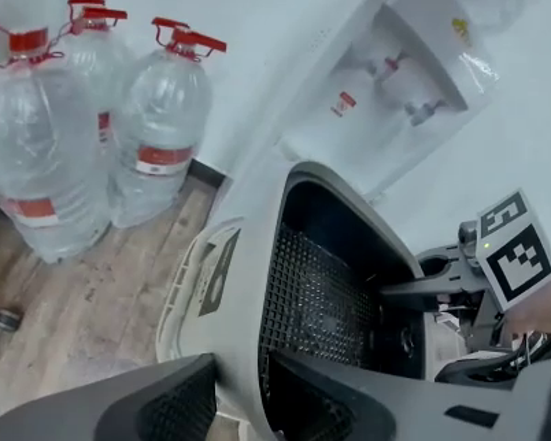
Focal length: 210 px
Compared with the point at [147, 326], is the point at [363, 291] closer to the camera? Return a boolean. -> true
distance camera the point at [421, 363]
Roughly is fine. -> around 17 cm
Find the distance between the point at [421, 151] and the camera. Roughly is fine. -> around 41 cm
